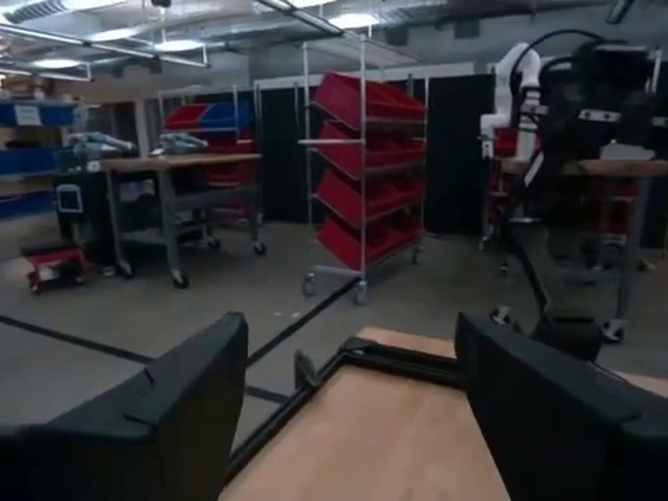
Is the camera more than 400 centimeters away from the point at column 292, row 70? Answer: Yes.
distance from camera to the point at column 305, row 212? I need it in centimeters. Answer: I'd say 537.9 centimeters.
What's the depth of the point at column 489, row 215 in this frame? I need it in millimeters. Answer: About 4621 millimeters.
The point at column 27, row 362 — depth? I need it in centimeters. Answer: Somewhere near 235.7 centimeters.
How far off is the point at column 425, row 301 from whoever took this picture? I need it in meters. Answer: The point at column 425, row 301 sits about 3.181 meters away.
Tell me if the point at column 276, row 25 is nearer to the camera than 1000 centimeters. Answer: Yes.
